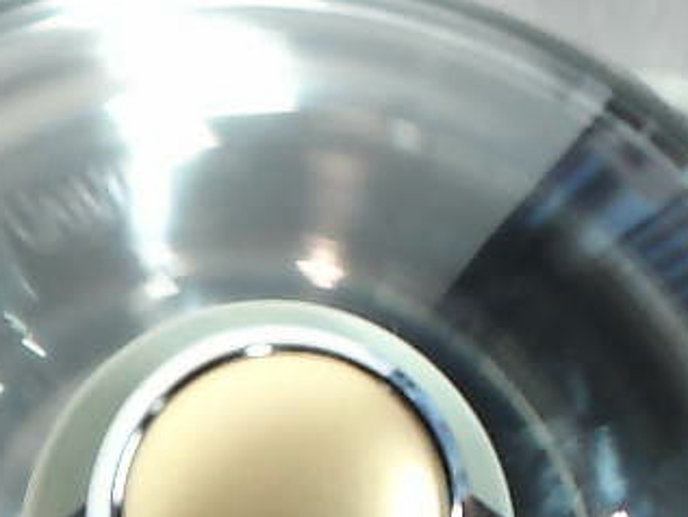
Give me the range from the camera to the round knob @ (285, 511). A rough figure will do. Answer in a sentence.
Its depth is about 0.11 metres.
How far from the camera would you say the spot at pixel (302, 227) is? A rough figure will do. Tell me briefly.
Close to 0.20 metres.
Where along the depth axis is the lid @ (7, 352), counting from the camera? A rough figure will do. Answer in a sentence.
The lid @ (7, 352) sits about 0.19 metres away.
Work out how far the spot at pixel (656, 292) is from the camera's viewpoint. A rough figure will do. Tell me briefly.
Approximately 0.19 metres.
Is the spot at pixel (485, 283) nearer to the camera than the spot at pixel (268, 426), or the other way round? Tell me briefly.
the spot at pixel (268, 426)
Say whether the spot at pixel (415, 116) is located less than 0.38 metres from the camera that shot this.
Yes.
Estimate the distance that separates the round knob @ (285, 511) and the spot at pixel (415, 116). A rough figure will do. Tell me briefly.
Roughly 0.11 metres.
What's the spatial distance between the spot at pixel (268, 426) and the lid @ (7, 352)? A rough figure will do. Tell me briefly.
Approximately 0.10 metres.
